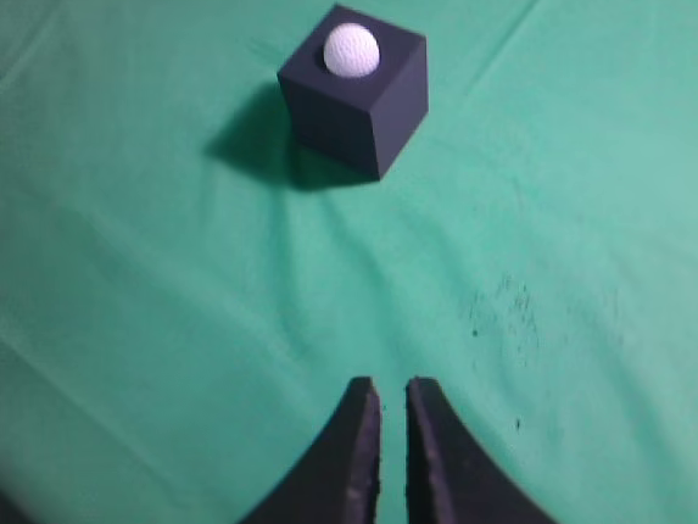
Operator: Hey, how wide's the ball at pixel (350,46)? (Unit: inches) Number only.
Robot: 1.5
